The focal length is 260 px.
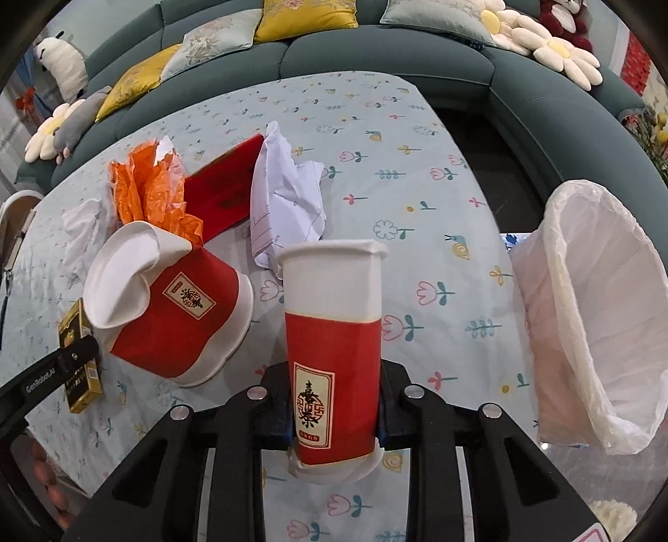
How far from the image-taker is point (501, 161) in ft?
2.593

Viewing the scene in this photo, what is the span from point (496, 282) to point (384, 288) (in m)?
0.075

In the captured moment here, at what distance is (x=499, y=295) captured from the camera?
14.1 cm

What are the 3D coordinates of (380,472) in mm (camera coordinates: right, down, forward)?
(23, 101, 108)

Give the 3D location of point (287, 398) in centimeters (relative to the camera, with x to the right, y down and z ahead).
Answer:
(-1.6, 4.0, 8.1)

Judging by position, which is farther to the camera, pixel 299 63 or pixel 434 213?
pixel 299 63

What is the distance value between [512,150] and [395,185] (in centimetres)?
76.7

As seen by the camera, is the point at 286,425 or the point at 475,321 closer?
the point at 286,425

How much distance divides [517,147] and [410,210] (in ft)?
2.373

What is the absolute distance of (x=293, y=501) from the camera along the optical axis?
0.102 meters

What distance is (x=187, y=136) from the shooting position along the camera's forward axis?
0.893 feet

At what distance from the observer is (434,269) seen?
0.154 metres

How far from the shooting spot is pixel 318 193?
174 mm

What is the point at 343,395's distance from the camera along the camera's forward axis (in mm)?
71

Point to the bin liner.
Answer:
(592, 316)

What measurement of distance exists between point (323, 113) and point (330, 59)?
552 millimetres

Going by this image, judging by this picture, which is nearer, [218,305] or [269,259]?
[218,305]

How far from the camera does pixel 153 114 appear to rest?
595mm
